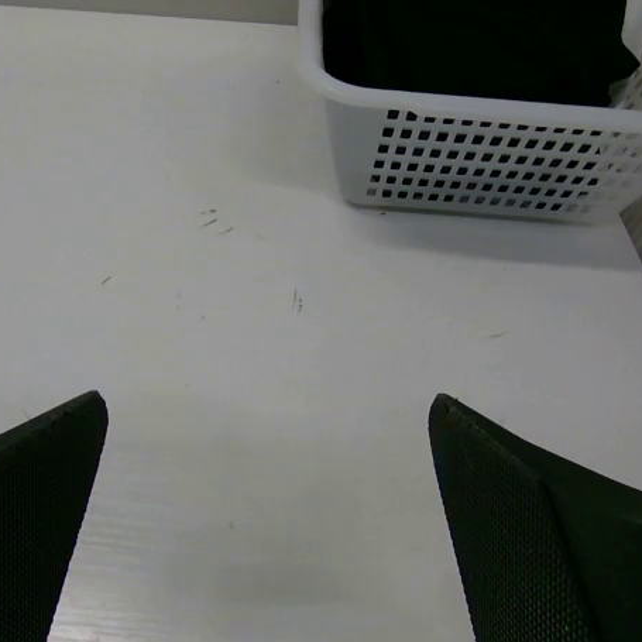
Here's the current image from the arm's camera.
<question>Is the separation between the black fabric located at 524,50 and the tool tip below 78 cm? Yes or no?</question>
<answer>Yes.</answer>
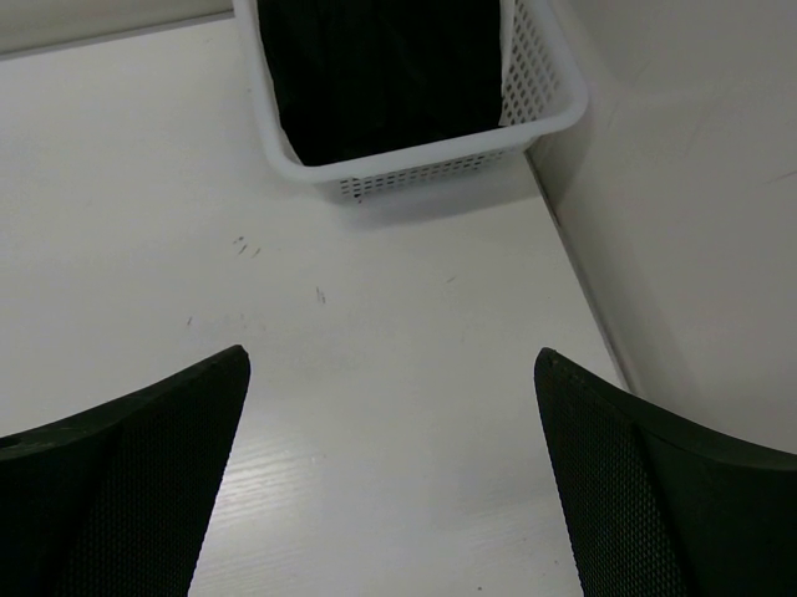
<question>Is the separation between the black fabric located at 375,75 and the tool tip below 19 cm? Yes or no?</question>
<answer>No.</answer>
